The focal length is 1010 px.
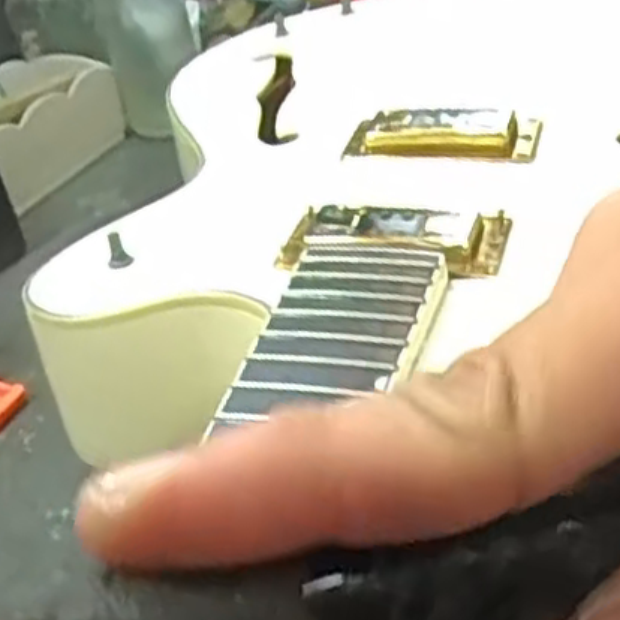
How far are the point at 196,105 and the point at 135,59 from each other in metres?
0.248

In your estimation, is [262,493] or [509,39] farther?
[509,39]

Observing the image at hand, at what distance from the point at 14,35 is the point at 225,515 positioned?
0.783 meters

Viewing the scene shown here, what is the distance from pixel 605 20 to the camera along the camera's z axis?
0.705m

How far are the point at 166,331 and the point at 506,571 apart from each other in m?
0.306

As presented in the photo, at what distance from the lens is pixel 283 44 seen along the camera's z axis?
2.280ft

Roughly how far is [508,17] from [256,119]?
27.7cm

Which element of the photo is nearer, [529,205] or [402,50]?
[529,205]

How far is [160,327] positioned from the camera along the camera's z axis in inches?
16.70

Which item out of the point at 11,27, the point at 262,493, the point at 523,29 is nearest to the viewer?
the point at 262,493

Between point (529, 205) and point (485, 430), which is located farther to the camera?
point (529, 205)

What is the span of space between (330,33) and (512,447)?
64.1 centimetres

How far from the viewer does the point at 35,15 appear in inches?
32.13

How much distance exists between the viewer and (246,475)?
0.383 feet

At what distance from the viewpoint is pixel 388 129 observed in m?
0.478

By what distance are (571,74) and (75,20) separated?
404mm

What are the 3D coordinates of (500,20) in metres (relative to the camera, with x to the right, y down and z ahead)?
(0.143, -0.219, 0.740)

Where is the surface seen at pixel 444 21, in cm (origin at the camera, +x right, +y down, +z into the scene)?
(10.0, -21.7, 74.3)

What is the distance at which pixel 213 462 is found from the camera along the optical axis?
0.384 ft

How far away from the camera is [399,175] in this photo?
48.2 cm

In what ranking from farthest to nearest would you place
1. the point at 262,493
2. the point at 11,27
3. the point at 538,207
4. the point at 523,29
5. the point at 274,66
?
the point at 11,27 → the point at 523,29 → the point at 274,66 → the point at 538,207 → the point at 262,493

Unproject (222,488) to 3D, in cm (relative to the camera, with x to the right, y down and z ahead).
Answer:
(-1.0, 2.0, 11.7)

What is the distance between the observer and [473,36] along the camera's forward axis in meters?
0.756
